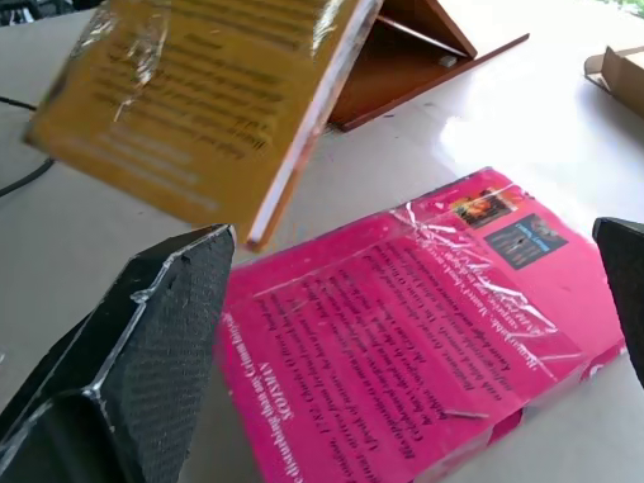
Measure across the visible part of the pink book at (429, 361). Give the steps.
Actual span ≈ 14.9 cm
Edges: (371, 216), (468, 458)
Span in the image = √((468 - 371)² + (458 - 216)²) = 261 px
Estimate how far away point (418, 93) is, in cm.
47.3
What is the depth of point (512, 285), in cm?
27.8
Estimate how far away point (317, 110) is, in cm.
21.4
